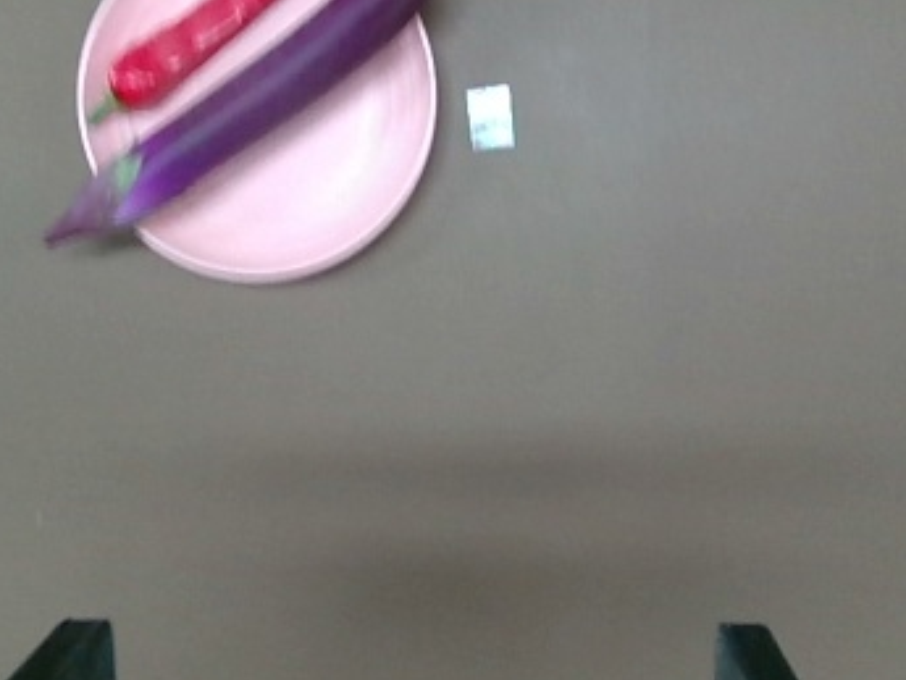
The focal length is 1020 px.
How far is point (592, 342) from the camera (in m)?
0.572
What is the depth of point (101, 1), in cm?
58.8
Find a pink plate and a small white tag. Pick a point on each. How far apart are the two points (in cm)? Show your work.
Pink plate: pixel (347, 158), depth ≈ 57.5 cm
Small white tag: pixel (489, 116), depth ≈ 57.5 cm
Offset in the image plane ≈ 8.3 cm
Depth offset = 57.5 - 57.5 = 0.0 cm
Straight-line distance = √(offset in the image plane² + depth offset²) = √(8.3² + 0.0²) = 8.3 cm
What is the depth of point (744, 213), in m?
0.568
